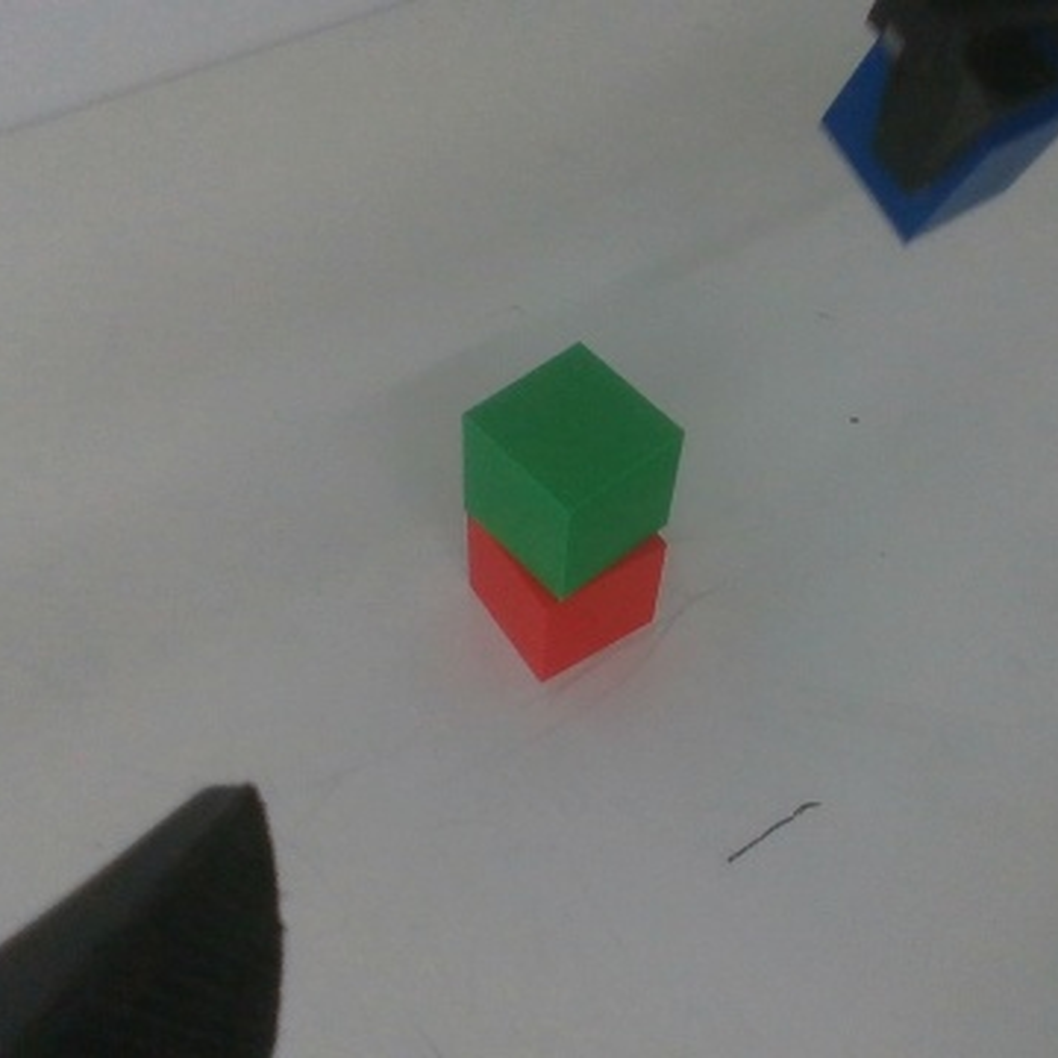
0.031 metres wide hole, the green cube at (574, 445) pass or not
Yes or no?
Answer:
No
